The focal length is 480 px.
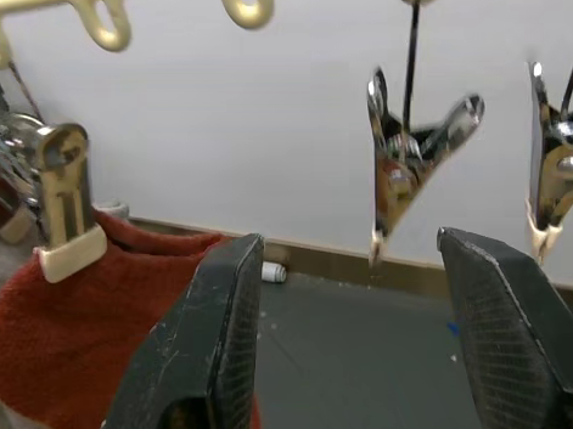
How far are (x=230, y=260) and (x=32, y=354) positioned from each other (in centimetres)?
11.5

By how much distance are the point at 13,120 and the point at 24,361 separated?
7.9cm

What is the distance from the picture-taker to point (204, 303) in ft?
0.244

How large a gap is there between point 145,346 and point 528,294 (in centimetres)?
5.7

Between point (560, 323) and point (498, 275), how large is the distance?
0.011 metres

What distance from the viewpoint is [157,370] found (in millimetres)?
65

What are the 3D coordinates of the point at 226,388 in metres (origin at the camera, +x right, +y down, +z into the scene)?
(-0.008, 0.024, 0.066)

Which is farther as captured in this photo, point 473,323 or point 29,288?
point 29,288

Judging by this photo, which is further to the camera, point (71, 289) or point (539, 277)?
point (71, 289)

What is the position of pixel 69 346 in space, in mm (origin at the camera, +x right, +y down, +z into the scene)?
(-76, 47, 173)

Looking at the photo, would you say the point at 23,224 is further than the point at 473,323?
Yes

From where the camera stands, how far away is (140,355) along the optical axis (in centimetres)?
6.8

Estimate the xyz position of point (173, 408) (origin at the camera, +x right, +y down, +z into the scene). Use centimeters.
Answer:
(-1.4, 2.4, 6.0)

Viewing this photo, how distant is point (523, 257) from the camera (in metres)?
0.077

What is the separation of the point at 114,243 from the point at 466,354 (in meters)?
0.133

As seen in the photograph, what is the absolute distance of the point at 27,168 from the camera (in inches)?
5.75

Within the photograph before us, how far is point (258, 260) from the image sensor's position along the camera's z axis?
3.73 inches

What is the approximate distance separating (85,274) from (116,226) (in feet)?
0.065

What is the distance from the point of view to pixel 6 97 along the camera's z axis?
110.5cm

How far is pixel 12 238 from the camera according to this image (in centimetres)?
16.9

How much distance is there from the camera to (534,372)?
6.3 centimetres
